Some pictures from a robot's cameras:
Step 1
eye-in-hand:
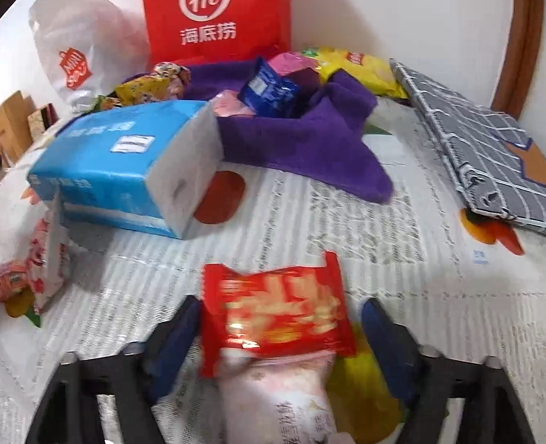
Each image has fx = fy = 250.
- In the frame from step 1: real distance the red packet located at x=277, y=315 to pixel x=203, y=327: 34 mm.
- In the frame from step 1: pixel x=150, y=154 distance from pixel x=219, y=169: 81 mm.
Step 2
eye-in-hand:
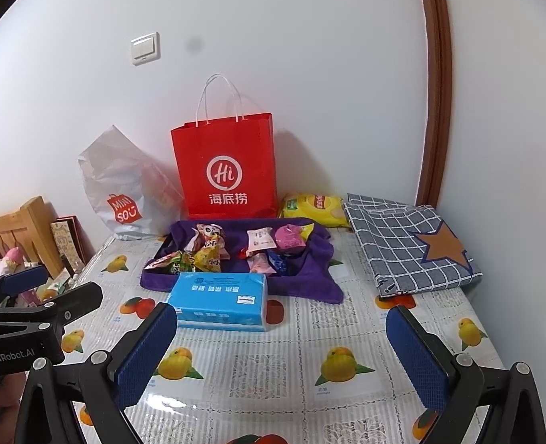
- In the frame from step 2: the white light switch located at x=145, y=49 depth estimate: 490 mm.
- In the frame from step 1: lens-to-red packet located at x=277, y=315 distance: 94 mm.
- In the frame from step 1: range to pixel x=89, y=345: 98 mm.
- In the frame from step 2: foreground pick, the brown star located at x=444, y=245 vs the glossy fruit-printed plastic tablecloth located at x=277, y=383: The glossy fruit-printed plastic tablecloth.
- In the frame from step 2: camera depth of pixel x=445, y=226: 520 mm.
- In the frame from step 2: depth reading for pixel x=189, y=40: 494 mm.
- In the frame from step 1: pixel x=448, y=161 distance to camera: 187 mm.
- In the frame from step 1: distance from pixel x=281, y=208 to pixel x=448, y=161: 170 mm.
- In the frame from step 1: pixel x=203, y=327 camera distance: 98 mm.
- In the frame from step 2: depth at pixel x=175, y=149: 523 mm.
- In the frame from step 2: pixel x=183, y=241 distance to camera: 579 mm.
